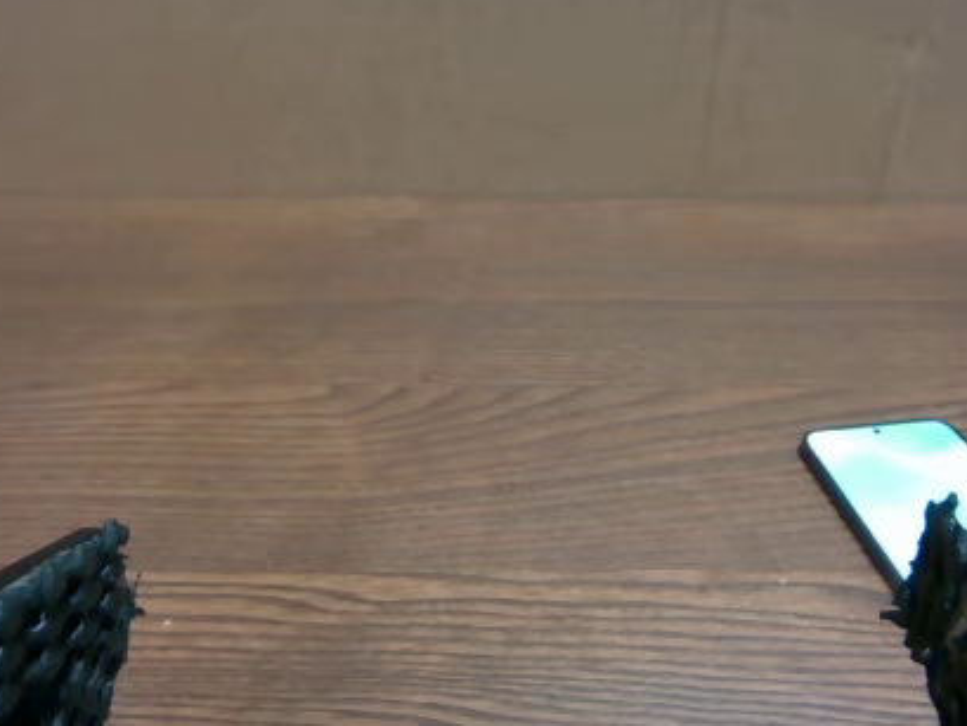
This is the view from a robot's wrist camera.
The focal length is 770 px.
> Does the end effector have to travel left to line up with the phone? Format: JSON
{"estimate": false}
> Camera-to-phone range? (Unit: millimetres) Format: JSON
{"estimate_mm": 338}
